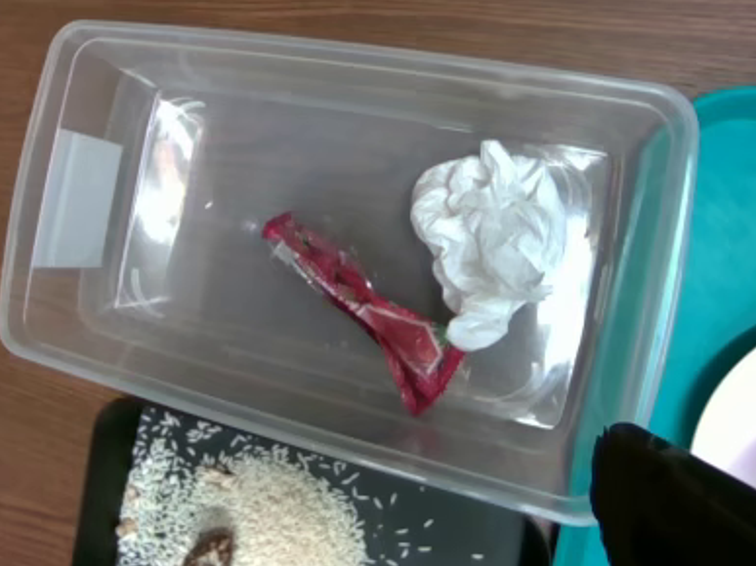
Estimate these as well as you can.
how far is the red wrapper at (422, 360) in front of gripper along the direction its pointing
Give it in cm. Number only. 21.4
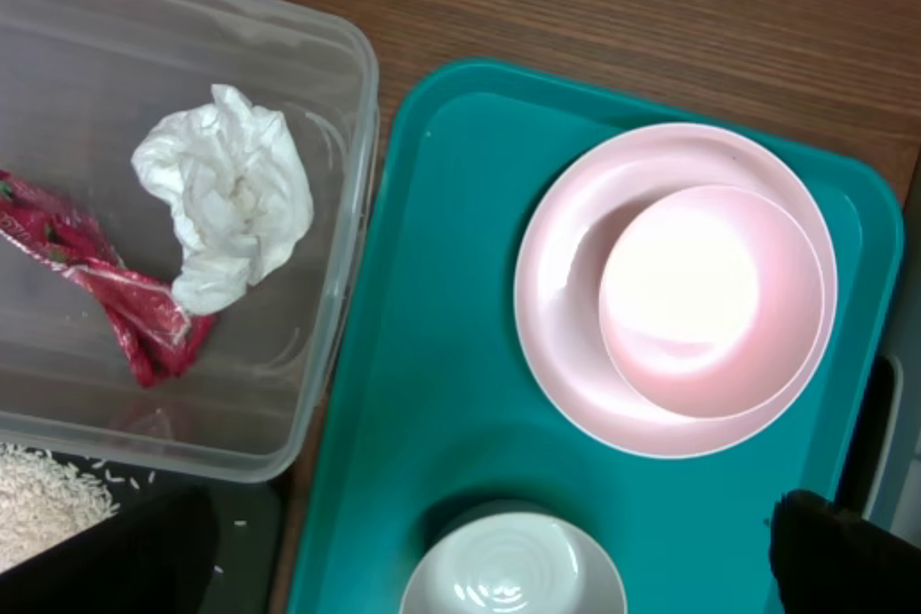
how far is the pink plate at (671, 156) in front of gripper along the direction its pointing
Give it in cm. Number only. 25.5
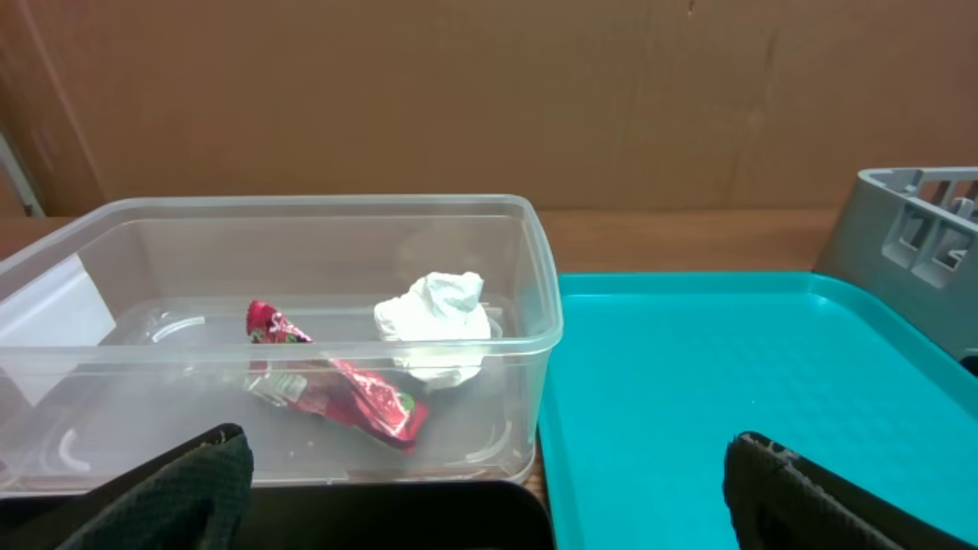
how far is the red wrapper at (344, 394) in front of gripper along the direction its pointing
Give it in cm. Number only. 11.9
